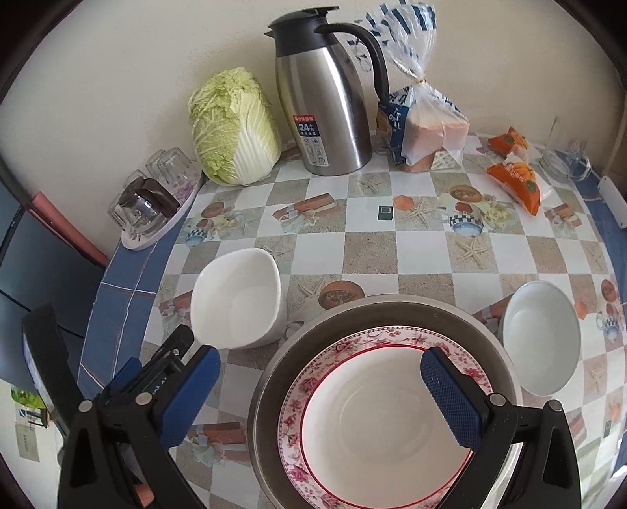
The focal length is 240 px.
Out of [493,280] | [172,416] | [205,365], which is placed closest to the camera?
[172,416]

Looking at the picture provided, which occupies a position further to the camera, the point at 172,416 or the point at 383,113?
the point at 383,113

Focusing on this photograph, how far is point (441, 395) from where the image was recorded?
0.255 feet

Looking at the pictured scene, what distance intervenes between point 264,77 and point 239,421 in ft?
1.801

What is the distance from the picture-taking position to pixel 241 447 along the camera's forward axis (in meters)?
0.200

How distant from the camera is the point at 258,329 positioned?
275 mm

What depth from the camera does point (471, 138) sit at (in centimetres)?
36.9

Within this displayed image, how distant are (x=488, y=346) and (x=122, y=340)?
21.28 inches

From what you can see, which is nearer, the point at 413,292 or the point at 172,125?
the point at 413,292

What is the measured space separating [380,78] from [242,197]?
0.994 ft

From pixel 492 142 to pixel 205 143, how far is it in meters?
0.502

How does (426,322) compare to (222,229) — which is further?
(222,229)

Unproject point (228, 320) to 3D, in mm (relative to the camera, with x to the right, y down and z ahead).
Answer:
(-110, 84, 291)

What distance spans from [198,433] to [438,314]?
1.011 ft

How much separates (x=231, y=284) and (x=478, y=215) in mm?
349

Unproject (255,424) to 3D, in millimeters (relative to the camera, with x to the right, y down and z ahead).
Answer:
(-51, 142, 163)

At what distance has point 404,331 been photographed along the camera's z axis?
0.595 ft

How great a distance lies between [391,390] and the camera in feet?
0.590

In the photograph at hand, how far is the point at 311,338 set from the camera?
196 mm

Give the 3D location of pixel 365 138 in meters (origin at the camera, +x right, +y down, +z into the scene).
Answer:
(0.083, -0.193, 0.359)

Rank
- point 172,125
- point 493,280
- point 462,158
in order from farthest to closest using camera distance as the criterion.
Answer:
point 172,125, point 462,158, point 493,280

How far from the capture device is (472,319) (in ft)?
0.542

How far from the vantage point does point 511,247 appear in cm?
24.3
